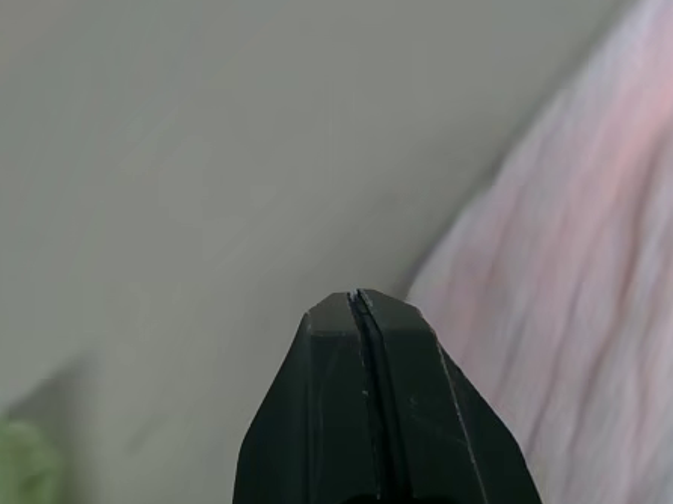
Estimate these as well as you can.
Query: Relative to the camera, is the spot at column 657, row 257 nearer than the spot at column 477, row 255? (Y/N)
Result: Y
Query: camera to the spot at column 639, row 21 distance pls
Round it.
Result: Approximately 0.18 m
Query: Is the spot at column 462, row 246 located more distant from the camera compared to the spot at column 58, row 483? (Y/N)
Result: N
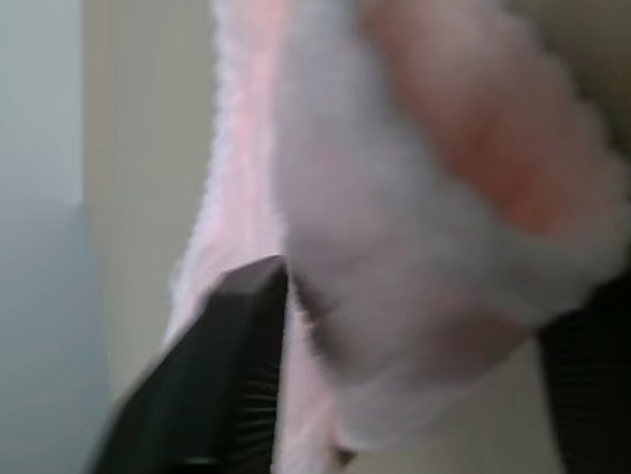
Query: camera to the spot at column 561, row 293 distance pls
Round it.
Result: Approximately 0.07 m
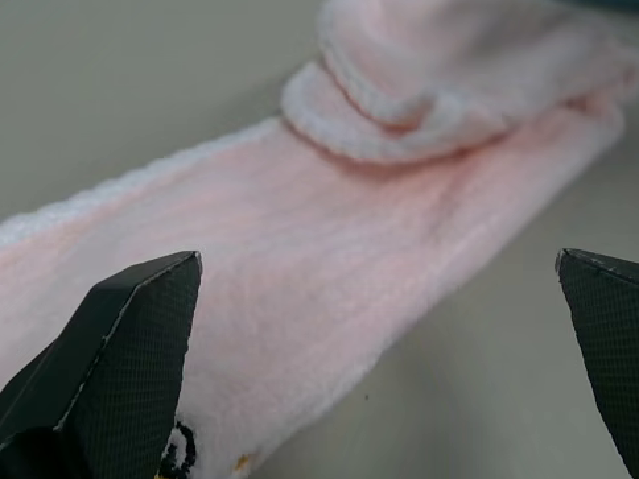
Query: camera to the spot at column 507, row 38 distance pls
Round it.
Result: Approximately 0.26 m
